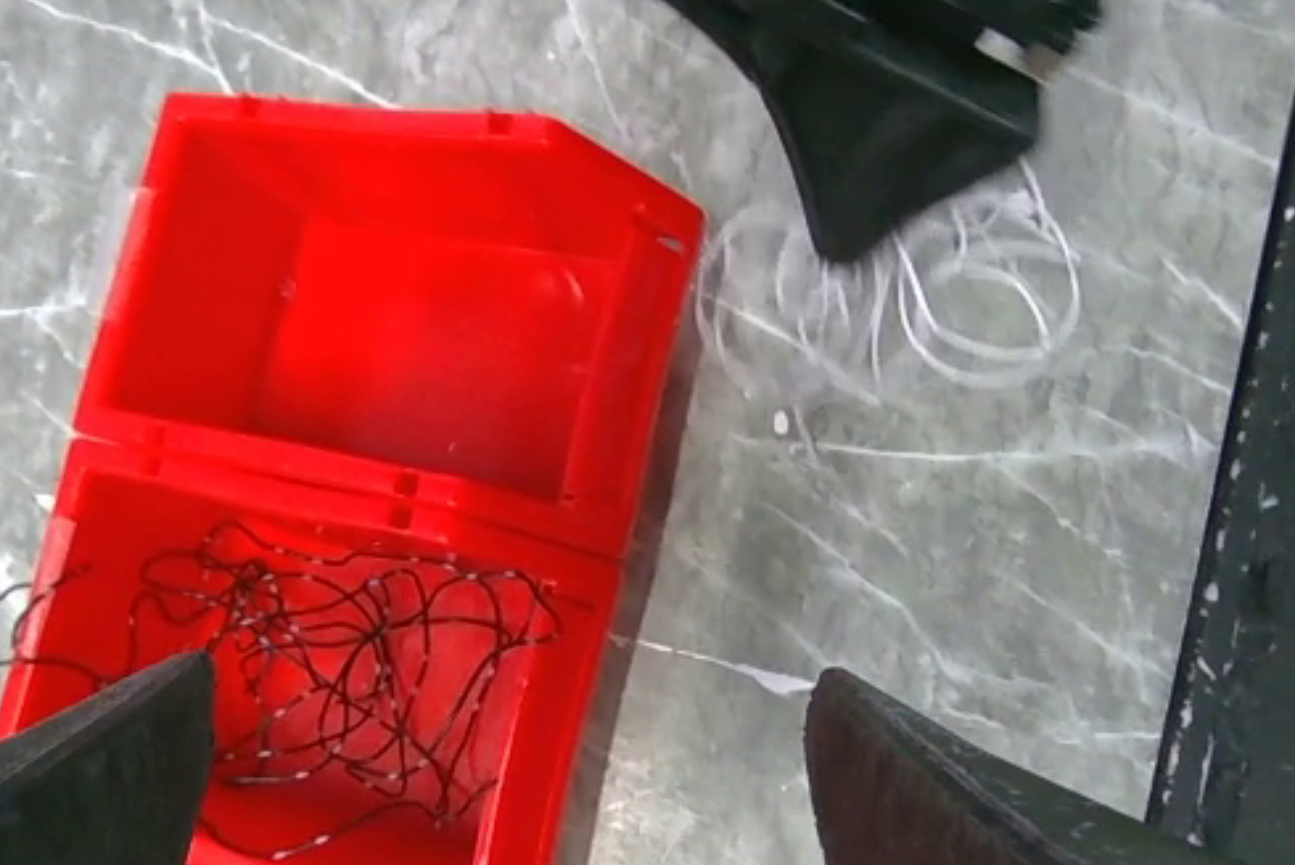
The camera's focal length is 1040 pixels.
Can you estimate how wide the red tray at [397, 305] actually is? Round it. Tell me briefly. A grasp on the red tray at [397, 305] requires a jaw opening of about 0.12 m.
